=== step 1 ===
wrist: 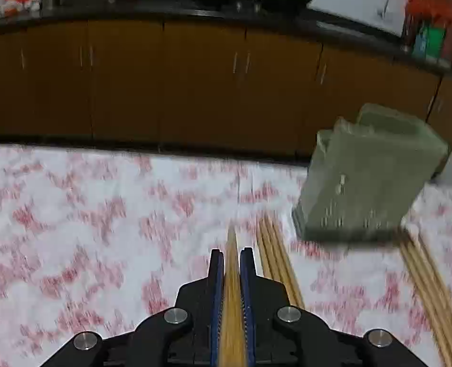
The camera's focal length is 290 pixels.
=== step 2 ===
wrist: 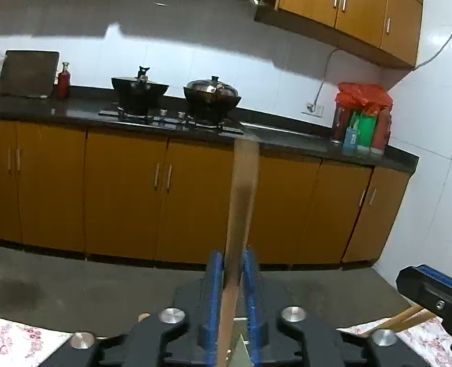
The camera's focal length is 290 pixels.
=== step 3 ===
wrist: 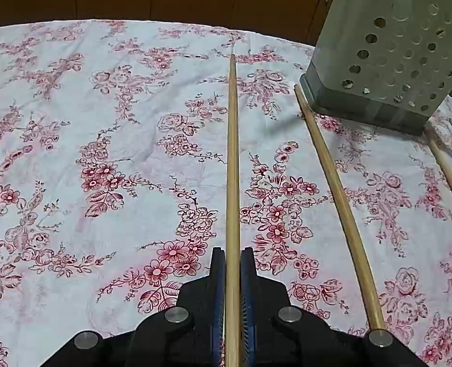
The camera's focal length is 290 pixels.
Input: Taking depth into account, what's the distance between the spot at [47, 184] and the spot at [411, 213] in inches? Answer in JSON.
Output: {"result_in": 9.1}
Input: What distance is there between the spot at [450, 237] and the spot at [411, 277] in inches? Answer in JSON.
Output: {"result_in": 2.5}
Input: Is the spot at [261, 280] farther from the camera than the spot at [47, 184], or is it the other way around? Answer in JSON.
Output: {"result": "spot at [47, 184]"}
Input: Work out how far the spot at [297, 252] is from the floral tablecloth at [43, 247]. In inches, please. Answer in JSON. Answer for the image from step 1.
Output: {"result_in": 10.6}
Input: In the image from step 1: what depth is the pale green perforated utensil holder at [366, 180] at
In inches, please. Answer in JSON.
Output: {"result_in": 10.4}
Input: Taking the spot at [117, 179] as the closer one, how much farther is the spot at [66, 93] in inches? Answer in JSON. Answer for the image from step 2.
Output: {"result_in": 10.1}
